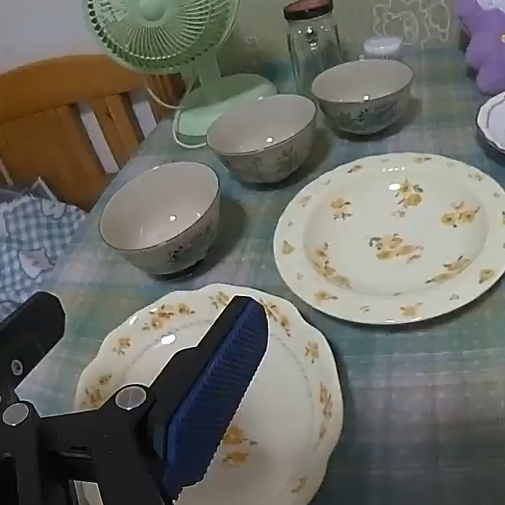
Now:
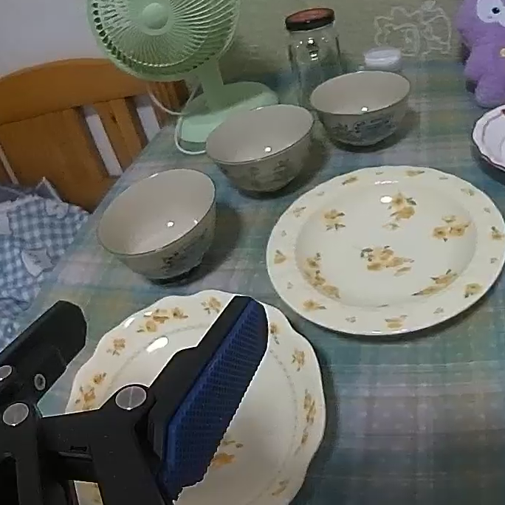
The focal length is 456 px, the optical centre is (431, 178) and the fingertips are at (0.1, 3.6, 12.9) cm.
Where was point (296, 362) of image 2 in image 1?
[310, 355]
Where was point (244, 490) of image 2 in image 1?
[263, 488]
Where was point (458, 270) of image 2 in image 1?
[470, 256]
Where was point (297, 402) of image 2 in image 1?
[313, 396]
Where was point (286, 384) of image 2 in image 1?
[300, 377]
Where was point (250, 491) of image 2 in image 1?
[269, 489]
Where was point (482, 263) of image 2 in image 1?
[494, 248]
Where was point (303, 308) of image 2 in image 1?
[314, 299]
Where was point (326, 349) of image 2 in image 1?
[340, 340]
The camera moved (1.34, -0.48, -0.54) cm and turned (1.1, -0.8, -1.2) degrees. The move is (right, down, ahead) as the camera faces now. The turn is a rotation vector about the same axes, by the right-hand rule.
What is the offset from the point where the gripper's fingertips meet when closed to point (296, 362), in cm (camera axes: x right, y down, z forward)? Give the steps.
Match in image 1: (310, 355)
Lens distortion: too large to triangulate
Depth by eye ≈ 28.7 cm
Right of the camera ≈ -9.3 cm
Down from the camera ≈ 12.8 cm
Offset = (right, down, depth) − fingertips = (-9.3, 12.8, 28.7) − (0.1, 3.6, 12.9) = (-9.4, 9.2, 15.8) cm
Between the fingers? no
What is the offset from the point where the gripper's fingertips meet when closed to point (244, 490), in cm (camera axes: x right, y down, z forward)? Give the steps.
Match in image 1: (263, 488)
Lens distortion: too large to triangulate
Depth by eye ≈ 21.8 cm
Right of the camera ≈ -11.7 cm
Down from the camera ≈ 19.6 cm
Offset = (right, down, depth) − fingertips = (-11.7, 19.6, 21.8) − (0.1, 3.6, 12.9) = (-11.8, 16.0, 8.9) cm
Between the fingers? no
